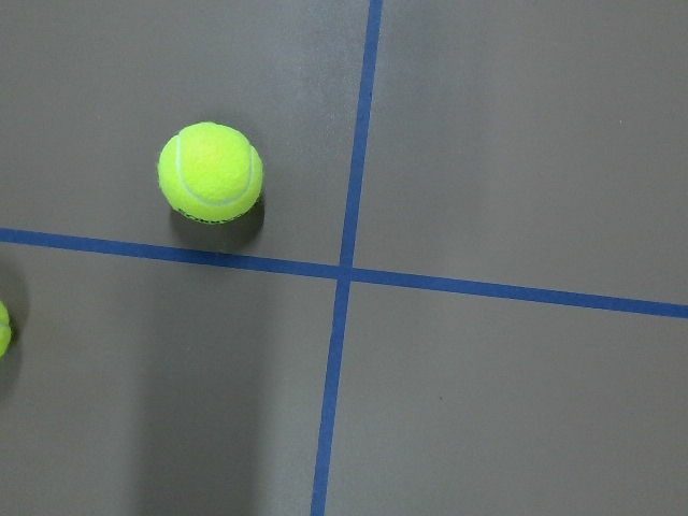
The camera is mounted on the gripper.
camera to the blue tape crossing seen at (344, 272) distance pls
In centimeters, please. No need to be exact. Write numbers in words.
thirty-seven centimetres

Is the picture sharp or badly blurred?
It is fairly sharp, with clear edges on the main objects.

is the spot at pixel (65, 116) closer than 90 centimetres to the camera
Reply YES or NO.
YES

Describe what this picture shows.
A yellow-green tennis ball sits on a grey surface marked with two crossing blue lines, and part of a second similar ball shows at the left edge.

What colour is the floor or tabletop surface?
Mostly grey

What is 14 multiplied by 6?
14 multiplied by 6 is 84.

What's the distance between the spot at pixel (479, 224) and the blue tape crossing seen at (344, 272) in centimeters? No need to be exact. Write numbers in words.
eleven centimetres

